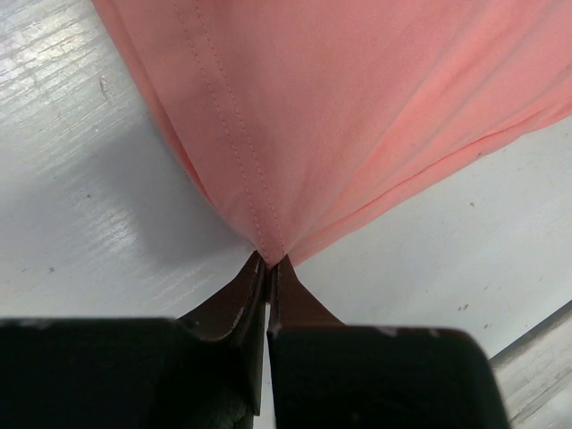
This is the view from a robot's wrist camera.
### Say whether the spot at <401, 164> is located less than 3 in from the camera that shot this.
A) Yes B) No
B

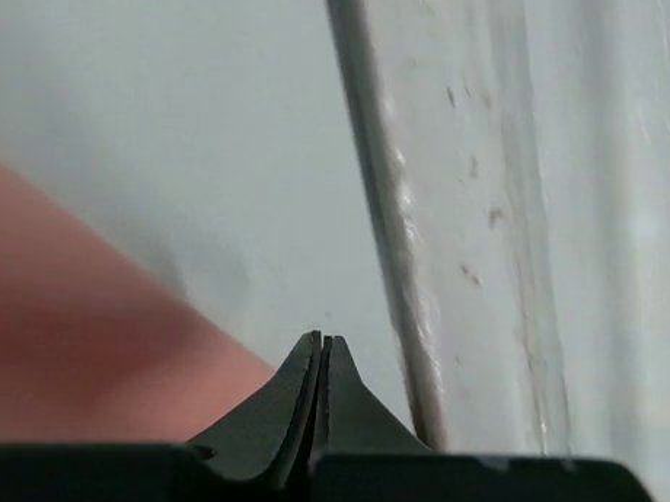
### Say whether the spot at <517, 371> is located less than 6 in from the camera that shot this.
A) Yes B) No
B

